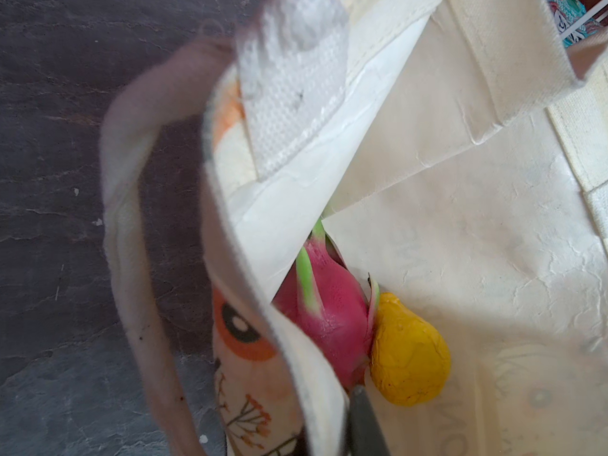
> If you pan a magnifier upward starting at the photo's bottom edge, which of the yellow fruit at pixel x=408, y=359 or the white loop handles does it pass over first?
the yellow fruit
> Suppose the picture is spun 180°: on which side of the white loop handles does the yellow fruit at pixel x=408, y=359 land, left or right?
left
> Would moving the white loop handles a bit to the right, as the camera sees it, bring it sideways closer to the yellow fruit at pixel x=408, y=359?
yes
